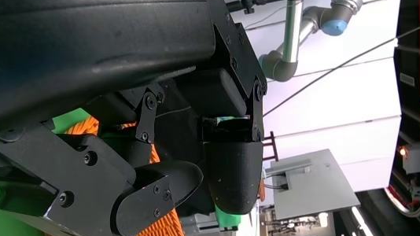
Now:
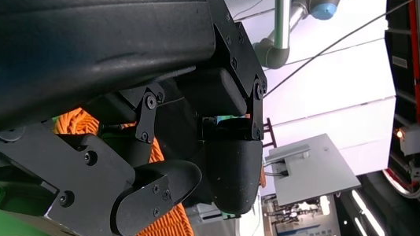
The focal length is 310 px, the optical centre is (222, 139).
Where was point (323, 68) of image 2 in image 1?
[330, 82]
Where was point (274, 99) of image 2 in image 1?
[280, 113]
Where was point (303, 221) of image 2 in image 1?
[301, 232]
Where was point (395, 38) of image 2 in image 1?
[404, 56]
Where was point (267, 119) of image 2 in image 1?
[271, 132]
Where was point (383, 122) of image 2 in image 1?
[386, 140]
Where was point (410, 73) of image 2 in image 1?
[418, 92]
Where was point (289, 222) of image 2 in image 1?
[286, 232]
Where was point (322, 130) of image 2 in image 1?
[324, 146]
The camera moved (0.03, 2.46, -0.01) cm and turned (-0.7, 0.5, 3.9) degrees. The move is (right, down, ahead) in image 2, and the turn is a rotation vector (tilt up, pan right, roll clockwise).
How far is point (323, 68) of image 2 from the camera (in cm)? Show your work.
Same point in image 1: (330, 82)
Lens distortion: small
Without the rotation = (330, 82) rotated by (0.7, -0.5, -3.9) degrees = (323, 71)
Shift in y = 71 − 68 = 3 px, too small to triangulate
Depth by eye ≈ 206.1 cm
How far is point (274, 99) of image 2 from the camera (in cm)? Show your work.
Same point in image 1: (280, 113)
Lens distortion: small
Without the rotation = (280, 113) rotated by (0.7, -0.5, -3.9) degrees = (275, 105)
Shift in y = 105 − 99 = 6 px, too small to triangulate
Depth by eye ≈ 213.5 cm
